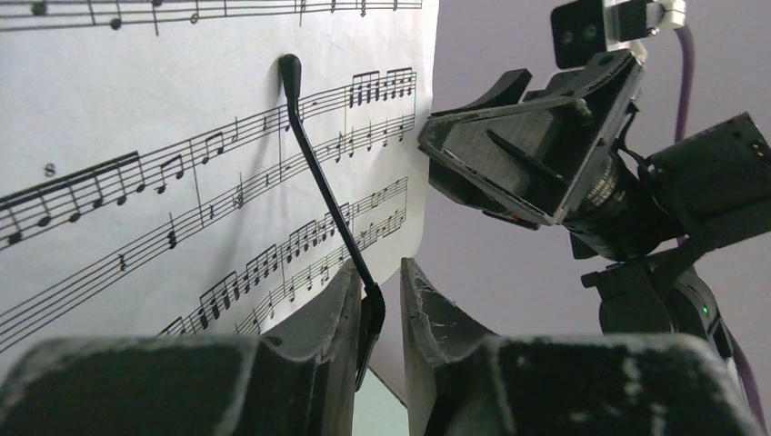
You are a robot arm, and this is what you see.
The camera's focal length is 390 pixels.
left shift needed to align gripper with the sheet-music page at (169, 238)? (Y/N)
Y
